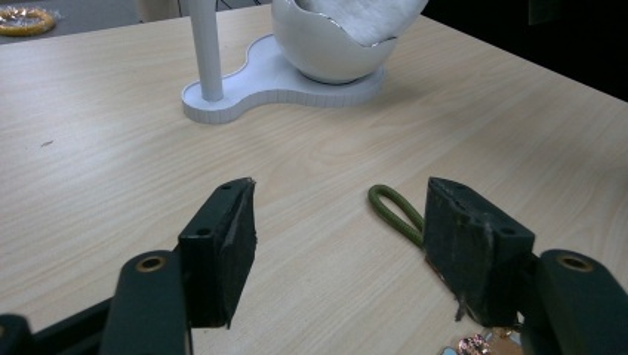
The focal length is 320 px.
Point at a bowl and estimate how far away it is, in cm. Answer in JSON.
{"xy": [328, 55], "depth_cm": 30.1}
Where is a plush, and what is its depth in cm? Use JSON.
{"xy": [373, 19], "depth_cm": 30.8}
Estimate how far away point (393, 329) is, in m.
0.19
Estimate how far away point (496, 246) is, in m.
0.07
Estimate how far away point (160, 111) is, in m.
0.30
